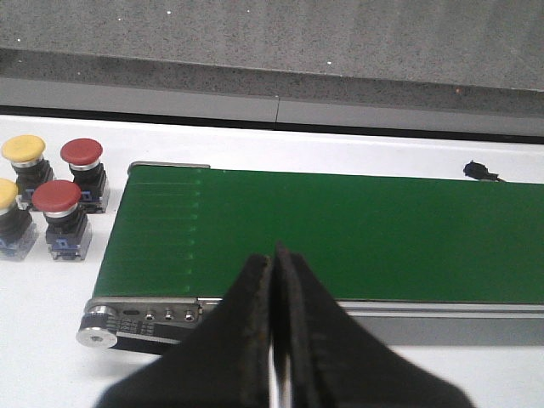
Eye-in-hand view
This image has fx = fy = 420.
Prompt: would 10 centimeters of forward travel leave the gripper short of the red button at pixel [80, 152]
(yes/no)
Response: Yes.

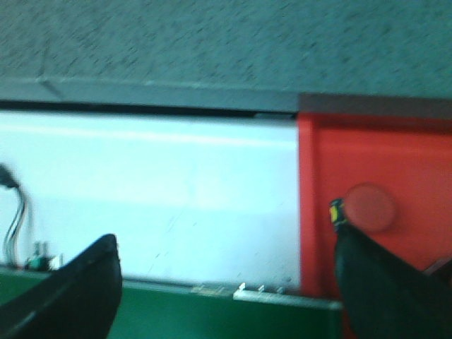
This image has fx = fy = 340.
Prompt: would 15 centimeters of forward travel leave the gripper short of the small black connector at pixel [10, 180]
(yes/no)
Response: Yes.

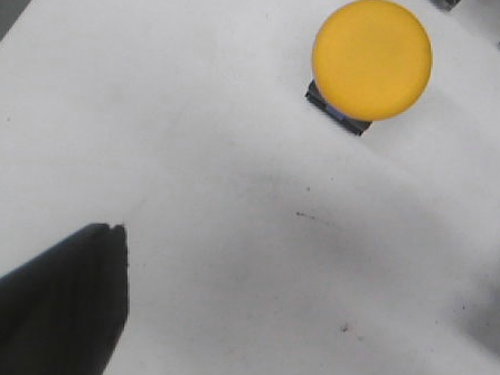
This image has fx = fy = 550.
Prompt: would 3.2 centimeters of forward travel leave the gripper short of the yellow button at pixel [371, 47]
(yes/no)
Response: Yes.

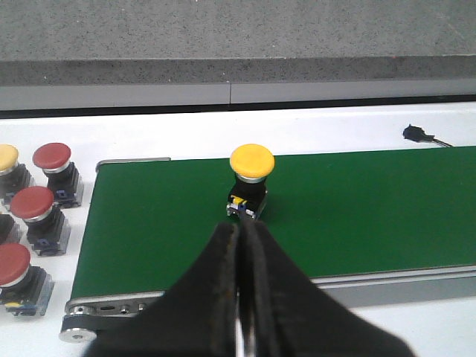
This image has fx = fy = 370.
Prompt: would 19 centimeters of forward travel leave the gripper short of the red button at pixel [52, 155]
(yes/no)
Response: Yes.

